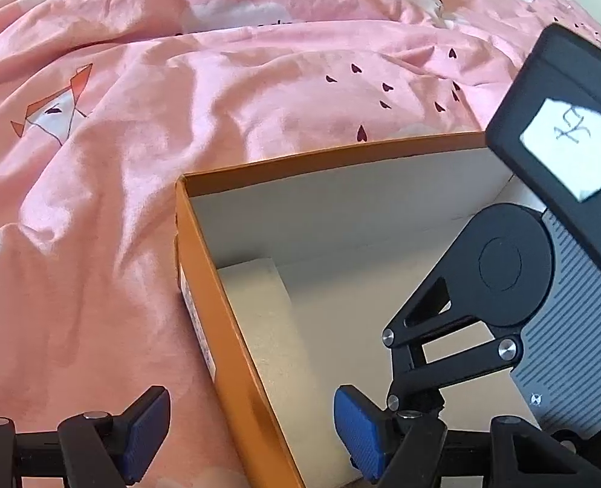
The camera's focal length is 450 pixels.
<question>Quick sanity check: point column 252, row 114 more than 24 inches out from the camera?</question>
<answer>no</answer>
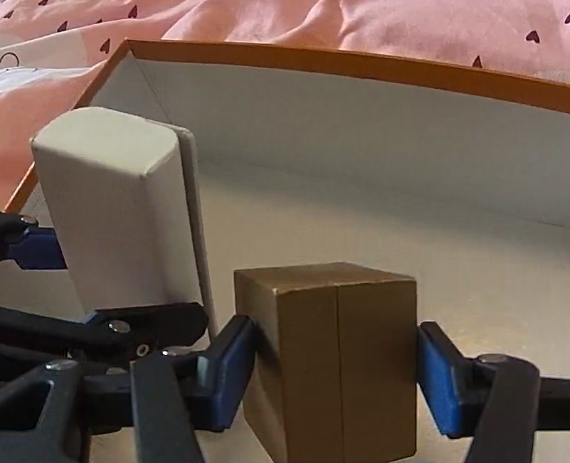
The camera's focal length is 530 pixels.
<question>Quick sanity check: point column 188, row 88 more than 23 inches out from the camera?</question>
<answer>no</answer>
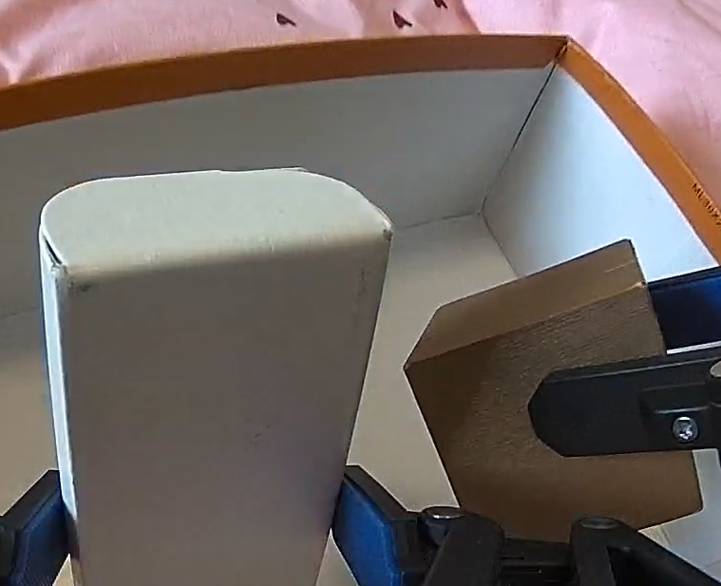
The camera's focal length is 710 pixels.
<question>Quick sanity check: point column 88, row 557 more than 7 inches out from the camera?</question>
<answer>no</answer>
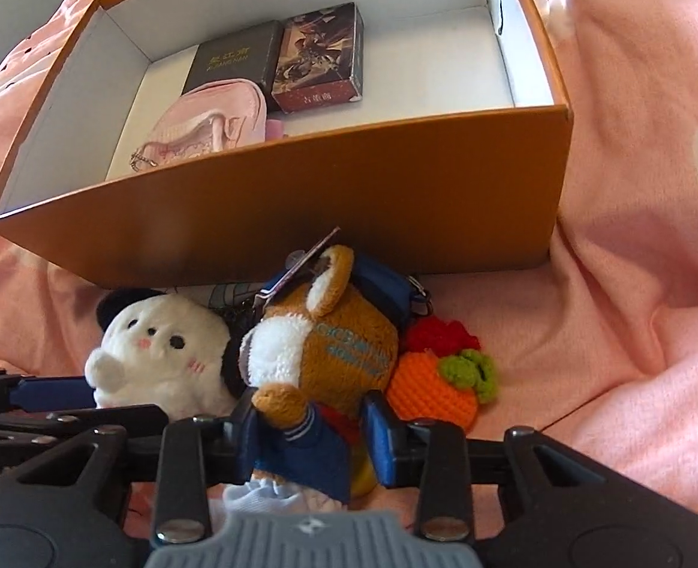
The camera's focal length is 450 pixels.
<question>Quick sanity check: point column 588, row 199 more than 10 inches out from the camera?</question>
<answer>no</answer>
